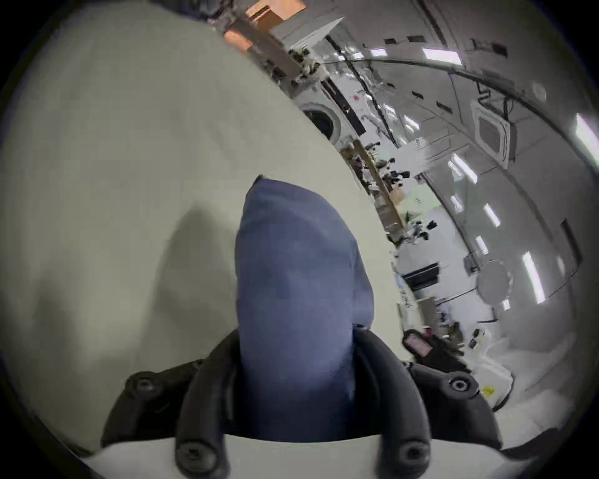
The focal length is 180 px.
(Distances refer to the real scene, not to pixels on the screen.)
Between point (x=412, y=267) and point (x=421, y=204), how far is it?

roughly 184.4 cm

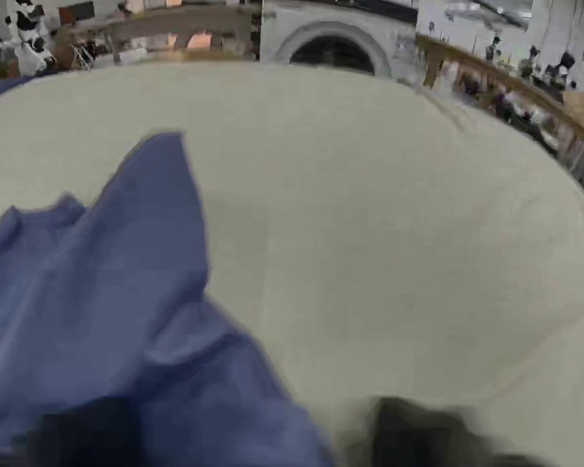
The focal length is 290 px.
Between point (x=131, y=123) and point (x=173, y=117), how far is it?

roughly 5.1 cm

